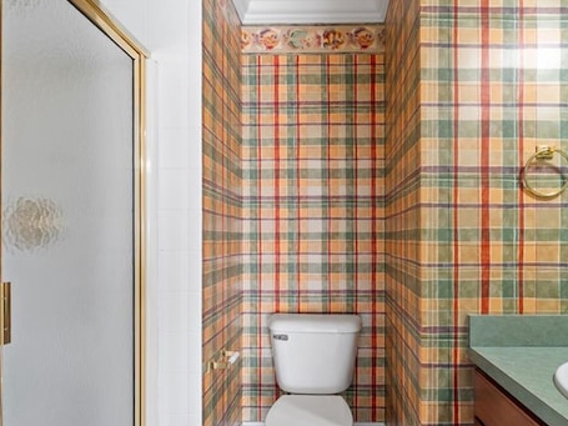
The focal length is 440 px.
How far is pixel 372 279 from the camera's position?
2372mm

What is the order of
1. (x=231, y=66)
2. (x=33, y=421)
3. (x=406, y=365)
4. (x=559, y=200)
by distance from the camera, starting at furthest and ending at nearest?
(x=231, y=66), (x=406, y=365), (x=559, y=200), (x=33, y=421)

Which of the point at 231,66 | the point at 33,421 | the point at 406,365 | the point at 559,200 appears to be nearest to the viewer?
the point at 33,421

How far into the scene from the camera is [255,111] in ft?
8.08

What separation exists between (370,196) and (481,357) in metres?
1.24

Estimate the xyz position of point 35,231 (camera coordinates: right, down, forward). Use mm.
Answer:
(-581, 46, 1108)

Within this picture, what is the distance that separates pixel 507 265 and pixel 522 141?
0.41 meters

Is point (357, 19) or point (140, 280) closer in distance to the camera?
point (140, 280)

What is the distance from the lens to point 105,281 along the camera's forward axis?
141cm

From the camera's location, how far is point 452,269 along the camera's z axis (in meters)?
1.41

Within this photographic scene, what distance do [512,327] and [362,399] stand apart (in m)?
1.22

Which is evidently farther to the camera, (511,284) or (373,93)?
(373,93)

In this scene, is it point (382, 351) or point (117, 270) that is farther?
point (382, 351)

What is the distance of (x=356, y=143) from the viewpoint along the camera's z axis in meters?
2.41

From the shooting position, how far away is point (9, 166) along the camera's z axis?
1.02m

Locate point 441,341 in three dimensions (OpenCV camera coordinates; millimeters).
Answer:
(518, 423, 1402)

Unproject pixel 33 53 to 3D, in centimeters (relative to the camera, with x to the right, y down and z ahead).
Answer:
(-58, -37, 112)

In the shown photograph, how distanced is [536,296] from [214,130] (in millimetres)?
1372

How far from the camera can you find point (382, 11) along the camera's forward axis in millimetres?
2343

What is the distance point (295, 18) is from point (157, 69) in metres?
1.00

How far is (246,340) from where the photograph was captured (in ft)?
7.91

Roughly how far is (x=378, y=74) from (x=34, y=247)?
6.25 ft

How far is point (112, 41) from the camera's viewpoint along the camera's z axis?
4.96 feet
